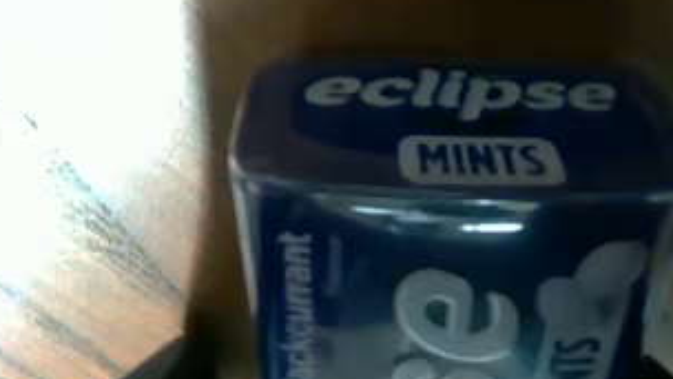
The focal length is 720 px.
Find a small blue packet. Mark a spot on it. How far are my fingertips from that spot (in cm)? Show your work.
Where the fingertips would meet: pixel (390, 375), depth ≈ 9.5 cm
Small blue packet: pixel (468, 193), depth ≈ 5.7 cm
Forward = object depth - fingertip depth = 5.7 - 9.5 = -3.8 cm
Right of the fingertips ≈ 0.7 cm
Down from the fingertips ≈ -2.8 cm
Distance = √(forward² + right² + down²) = √((-3.8)² + 0.7² + (-2.8)²) = 4.8 cm
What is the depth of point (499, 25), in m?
0.07
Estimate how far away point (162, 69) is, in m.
0.07
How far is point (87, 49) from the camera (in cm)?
7.2
